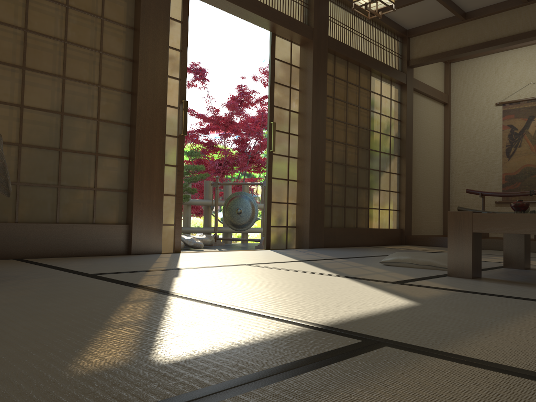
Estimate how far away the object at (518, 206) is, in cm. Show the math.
Edges: (510, 206), (529, 206)
Actual span ≈ 11.1 cm
Apparent span = 529 − 510 = 19 px
Focal length ≈ 460 px
Depth = focal length × actual span ÷ apparent span = 460 × 11.1 ÷ 19 = 268.7 cm
